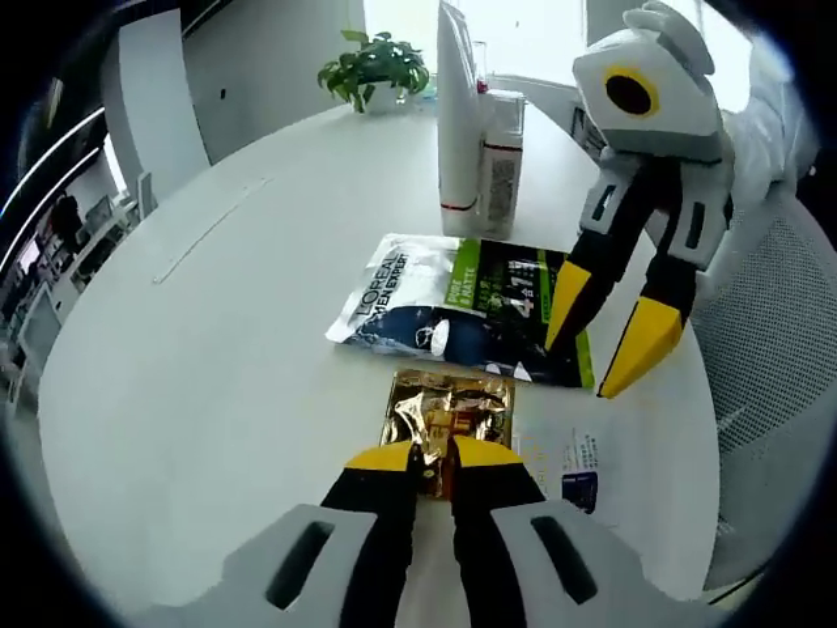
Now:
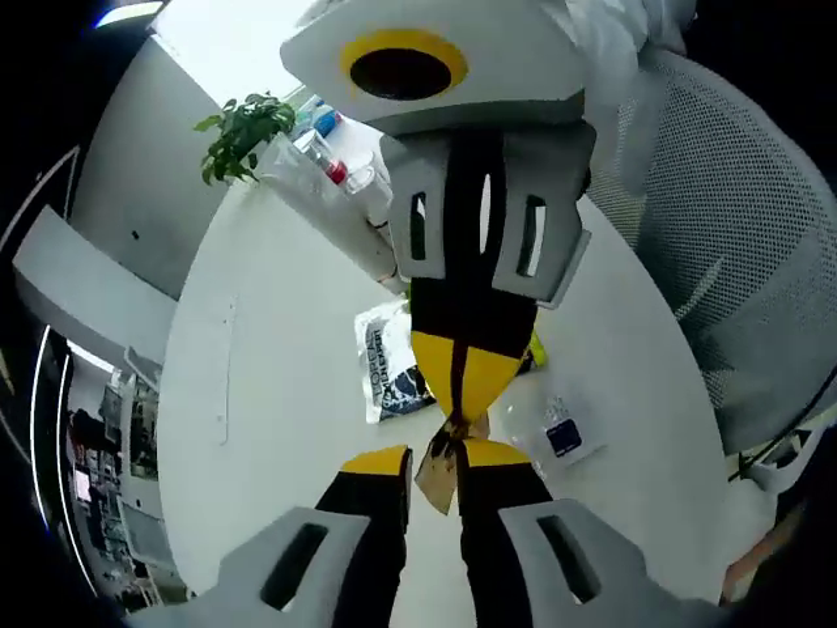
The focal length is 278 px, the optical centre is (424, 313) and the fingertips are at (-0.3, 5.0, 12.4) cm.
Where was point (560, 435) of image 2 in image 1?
[577, 487]
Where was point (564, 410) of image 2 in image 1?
[593, 458]
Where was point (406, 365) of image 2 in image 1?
[417, 300]
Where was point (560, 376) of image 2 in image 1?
[601, 413]
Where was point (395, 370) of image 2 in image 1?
[400, 299]
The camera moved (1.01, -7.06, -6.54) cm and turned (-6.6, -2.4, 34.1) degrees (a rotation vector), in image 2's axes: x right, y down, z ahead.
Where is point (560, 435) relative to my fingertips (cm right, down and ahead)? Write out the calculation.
Match in image 1: (577, 487)
Lens distortion: too large to triangulate
Depth by eye ≈ 16.8 cm
Right of the camera ≈ 9.8 cm
Down from the camera ≈ 8.7 cm
From the fingertips = (right, down, depth) - fingertips = (9.8, 8.7, 16.8) - (-0.3, 5.0, 12.4) = (10.1, 3.7, 4.4) cm
Would the fingertips close on that exact spot? no
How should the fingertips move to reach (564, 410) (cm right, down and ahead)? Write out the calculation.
Match in image 1: (593, 458)
Lens distortion: too large to triangulate
Depth by eye ≈ 17.5 cm
Right of the camera ≈ 10.2 cm
Down from the camera ≈ 7.0 cm
From the fingertips = (right, down, depth) - fingertips = (10.2, 7.0, 17.5) - (-0.3, 5.0, 12.4) = (10.5, 2.0, 5.1) cm
Would the fingertips close on that exact spot? no
